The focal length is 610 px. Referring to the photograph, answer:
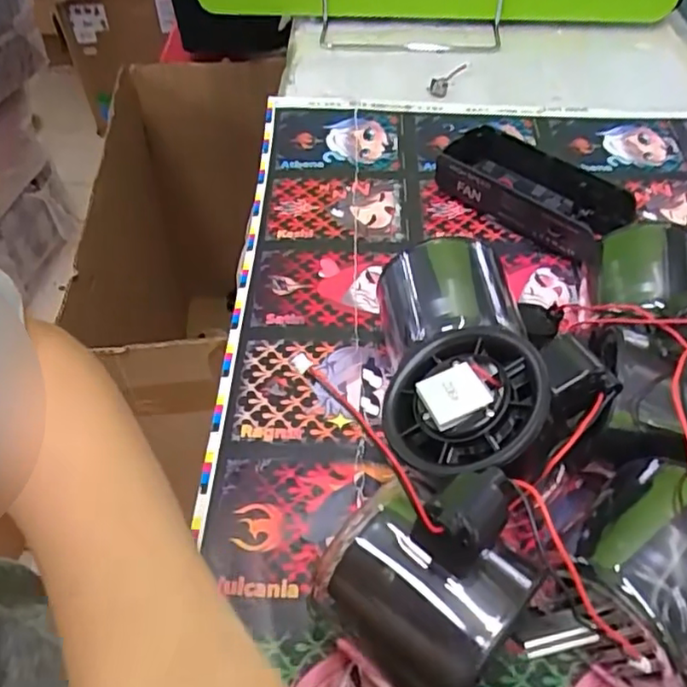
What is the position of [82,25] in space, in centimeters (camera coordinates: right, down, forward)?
(-70.0, -85.3, 164.5)

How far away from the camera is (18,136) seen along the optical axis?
123.8 centimetres

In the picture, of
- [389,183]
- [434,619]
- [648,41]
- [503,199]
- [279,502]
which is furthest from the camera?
[648,41]

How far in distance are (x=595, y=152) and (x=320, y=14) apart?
0.877 feet

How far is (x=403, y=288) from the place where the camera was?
28.1 cm

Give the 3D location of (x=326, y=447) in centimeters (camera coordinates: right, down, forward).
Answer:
(-0.7, 4.4, 26.3)

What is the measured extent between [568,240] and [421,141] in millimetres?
129

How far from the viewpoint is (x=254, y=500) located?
0.247m

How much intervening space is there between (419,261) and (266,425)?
0.099 meters

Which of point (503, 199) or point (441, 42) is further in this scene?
point (441, 42)

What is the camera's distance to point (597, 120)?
41.6 cm

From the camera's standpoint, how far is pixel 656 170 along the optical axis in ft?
1.257

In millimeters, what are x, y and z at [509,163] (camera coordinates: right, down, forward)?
(100, -109, 370)

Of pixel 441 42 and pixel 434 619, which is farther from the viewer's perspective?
pixel 441 42

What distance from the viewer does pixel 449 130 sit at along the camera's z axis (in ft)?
1.337

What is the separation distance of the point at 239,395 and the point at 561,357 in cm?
14.0

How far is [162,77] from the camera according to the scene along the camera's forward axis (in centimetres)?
101.2

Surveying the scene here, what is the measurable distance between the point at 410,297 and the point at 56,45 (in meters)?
1.973

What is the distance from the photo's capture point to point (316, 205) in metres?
0.366

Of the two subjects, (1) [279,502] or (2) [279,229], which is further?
(2) [279,229]

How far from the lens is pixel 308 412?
0.273 m

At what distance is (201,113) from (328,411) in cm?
92.2

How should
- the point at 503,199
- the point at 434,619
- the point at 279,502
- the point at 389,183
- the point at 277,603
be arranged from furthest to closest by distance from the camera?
1. the point at 389,183
2. the point at 503,199
3. the point at 279,502
4. the point at 277,603
5. the point at 434,619
